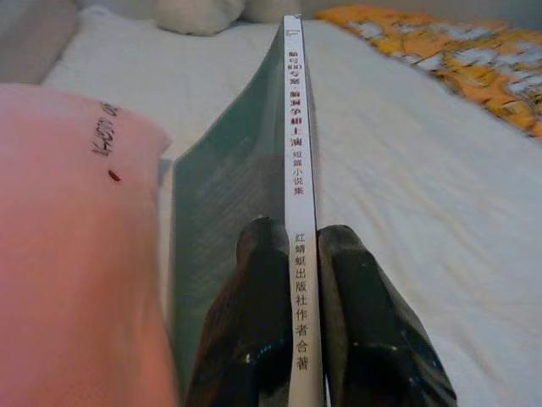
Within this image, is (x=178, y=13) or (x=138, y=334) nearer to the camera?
(x=138, y=334)

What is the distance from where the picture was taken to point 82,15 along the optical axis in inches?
33.08

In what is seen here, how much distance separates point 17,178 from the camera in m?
0.221

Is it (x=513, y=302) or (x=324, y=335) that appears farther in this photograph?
(x=513, y=302)

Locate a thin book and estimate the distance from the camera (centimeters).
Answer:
(295, 162), 10.5 centimeters

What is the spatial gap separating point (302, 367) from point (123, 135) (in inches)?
12.18

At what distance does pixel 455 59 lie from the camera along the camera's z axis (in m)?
0.772

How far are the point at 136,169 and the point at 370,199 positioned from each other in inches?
9.59

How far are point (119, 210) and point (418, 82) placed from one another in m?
0.616

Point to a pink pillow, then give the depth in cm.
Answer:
(69, 255), 21.1 cm

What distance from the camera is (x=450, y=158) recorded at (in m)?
0.463

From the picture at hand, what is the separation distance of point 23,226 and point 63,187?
0.042 meters

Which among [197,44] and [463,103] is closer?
[463,103]

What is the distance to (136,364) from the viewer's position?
204 mm

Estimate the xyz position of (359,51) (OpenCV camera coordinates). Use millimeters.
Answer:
(198, -353, 785)

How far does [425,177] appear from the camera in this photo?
0.422 metres

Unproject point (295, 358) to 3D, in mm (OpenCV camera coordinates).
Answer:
(5, 35, 76)

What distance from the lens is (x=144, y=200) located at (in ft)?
0.994

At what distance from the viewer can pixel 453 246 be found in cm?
33.6
